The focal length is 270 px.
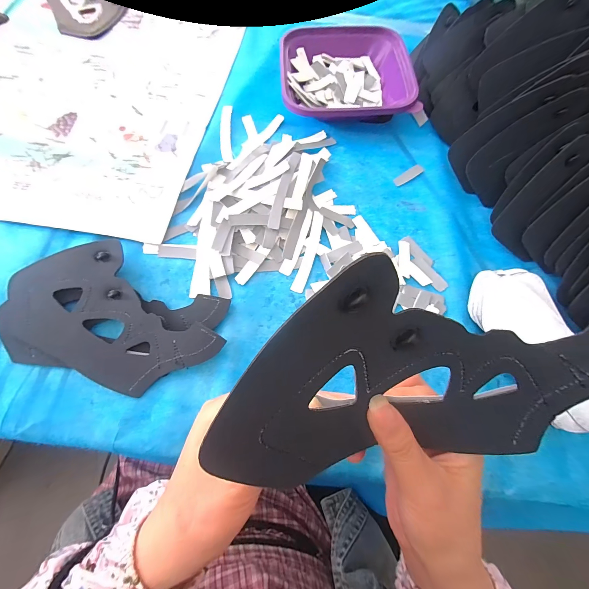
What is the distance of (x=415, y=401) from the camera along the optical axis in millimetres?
158

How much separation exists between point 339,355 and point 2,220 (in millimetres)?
424

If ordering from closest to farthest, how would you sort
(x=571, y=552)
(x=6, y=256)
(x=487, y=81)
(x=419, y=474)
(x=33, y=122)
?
1. (x=419, y=474)
2. (x=6, y=256)
3. (x=487, y=81)
4. (x=33, y=122)
5. (x=571, y=552)

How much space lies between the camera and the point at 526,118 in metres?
0.302

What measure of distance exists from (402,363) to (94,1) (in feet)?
2.475

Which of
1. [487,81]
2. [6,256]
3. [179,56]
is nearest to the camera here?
[6,256]

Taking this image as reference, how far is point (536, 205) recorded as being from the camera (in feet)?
0.982

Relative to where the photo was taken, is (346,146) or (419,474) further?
(346,146)

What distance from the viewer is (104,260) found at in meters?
0.279

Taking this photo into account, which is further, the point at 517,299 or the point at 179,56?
the point at 179,56

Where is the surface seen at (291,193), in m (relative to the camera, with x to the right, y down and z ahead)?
(-0.003, -0.120, 0.320)

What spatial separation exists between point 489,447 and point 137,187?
1.389 feet

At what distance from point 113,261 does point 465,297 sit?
378mm

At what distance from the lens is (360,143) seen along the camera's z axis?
0.383 metres

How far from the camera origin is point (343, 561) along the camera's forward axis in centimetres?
28.9

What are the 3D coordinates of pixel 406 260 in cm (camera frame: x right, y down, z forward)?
(13.1, -4.0, 31.4)

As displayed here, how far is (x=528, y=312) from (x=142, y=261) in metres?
0.405

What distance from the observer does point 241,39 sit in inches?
18.09

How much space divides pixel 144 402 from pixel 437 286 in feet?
1.076

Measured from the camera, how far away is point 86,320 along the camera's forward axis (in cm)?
27.0

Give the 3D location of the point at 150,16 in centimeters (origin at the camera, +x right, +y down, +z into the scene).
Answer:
(-24.9, -48.1, 46.6)

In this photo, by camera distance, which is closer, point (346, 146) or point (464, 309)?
point (464, 309)

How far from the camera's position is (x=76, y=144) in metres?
0.362
